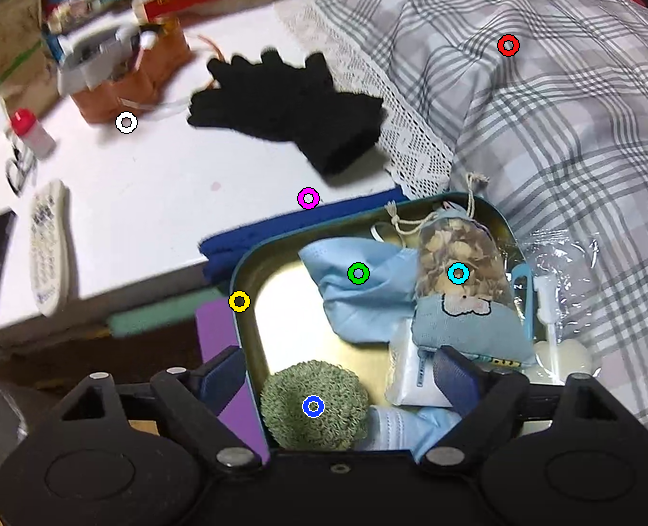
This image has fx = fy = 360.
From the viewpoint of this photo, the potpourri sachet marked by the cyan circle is one hundred eighty-nine millimetres away.
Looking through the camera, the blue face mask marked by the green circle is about two hundred seven millimetres away.
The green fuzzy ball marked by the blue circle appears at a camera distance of one hundred seventy-eight millimetres.
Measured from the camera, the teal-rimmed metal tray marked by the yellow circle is two hundred thirty-three millimetres away.
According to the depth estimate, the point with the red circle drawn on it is two hundred forty-one millimetres from the camera.
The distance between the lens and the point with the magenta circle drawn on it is three hundred two millimetres.
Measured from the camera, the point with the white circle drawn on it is three hundred sixty-nine millimetres away.
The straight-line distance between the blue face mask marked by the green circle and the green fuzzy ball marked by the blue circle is eighty millimetres.
